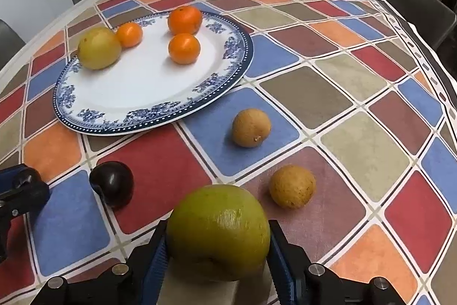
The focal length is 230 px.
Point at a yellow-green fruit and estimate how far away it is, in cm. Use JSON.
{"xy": [217, 229], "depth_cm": 8.9}
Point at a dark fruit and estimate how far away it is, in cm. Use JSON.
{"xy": [112, 178], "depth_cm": 12.7}
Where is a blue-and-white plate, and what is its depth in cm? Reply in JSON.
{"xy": [145, 91], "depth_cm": 19.3}
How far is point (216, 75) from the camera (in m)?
0.187
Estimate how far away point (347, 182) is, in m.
0.145
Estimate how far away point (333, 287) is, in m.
0.063
